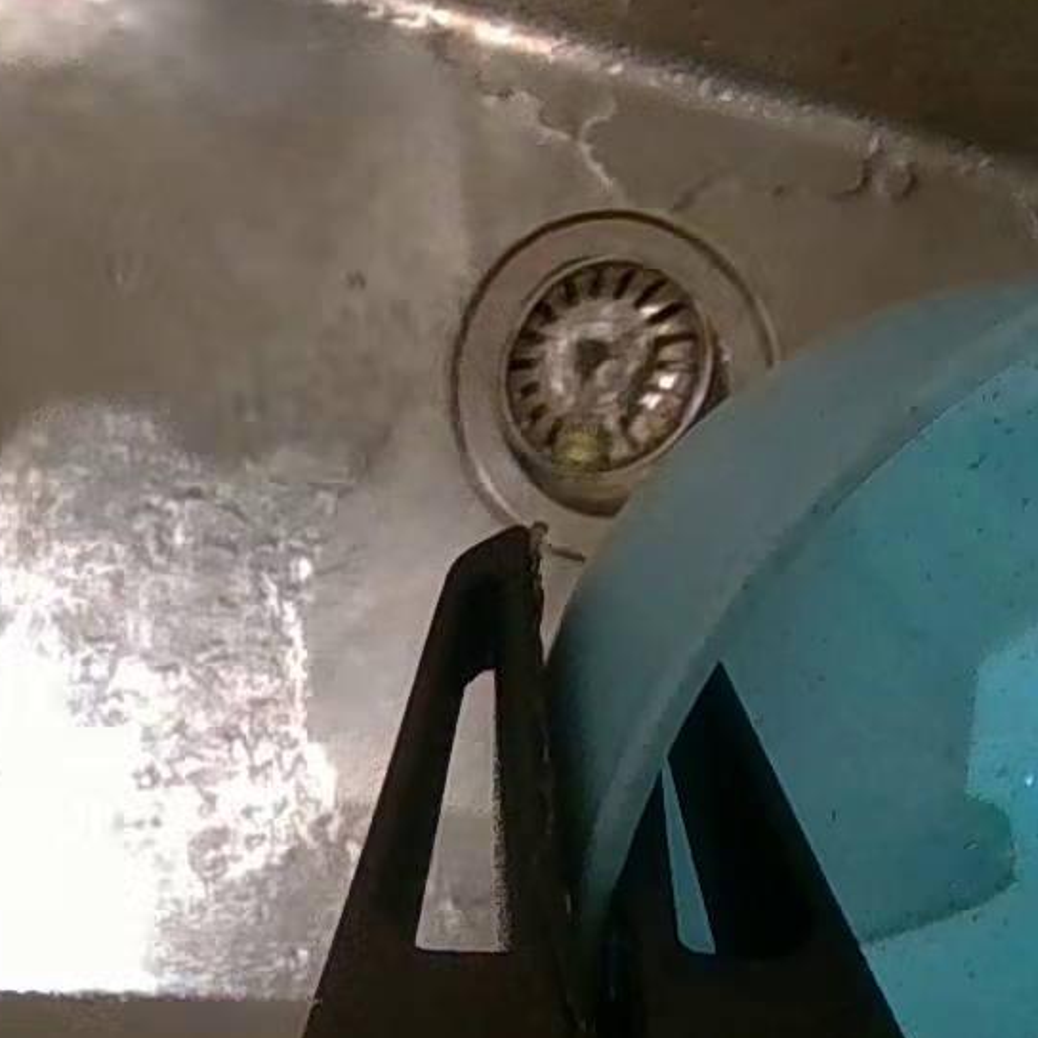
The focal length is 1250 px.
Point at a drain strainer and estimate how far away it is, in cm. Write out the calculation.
Location: (611, 340)
Edges: (476, 477), (700, 242)
Span in the image = √((700 − 476)² + (477 − 242)²) = 325 px
True span ≈ 10.8 cm
Distance = focal length × true span / span in the image = 1250 × 10.8 / 325 = 41.5 cm
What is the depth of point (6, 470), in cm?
34.9
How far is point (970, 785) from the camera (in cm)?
15.6
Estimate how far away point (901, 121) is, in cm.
41.2
